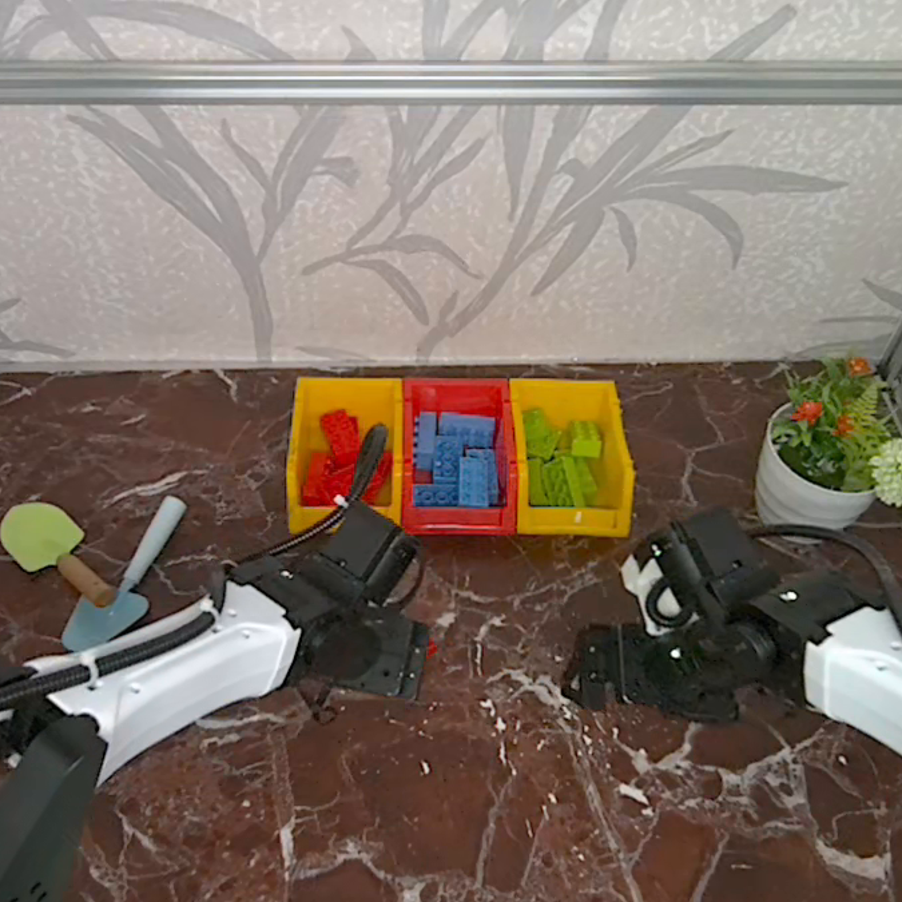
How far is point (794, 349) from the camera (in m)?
1.26
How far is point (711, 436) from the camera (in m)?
1.17
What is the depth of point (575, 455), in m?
1.10
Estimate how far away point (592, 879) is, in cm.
84.6
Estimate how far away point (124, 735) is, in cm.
50.8
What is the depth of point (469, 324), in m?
1.23
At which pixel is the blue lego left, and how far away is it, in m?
(457, 449), 1.112 m
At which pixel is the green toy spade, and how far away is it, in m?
(36, 536), 1.074 m
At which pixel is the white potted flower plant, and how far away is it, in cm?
(833, 449), 96.3 cm
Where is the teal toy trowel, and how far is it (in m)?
(167, 515), 1.060 m
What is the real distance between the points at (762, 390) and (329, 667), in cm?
76.1
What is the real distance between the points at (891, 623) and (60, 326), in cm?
98.6
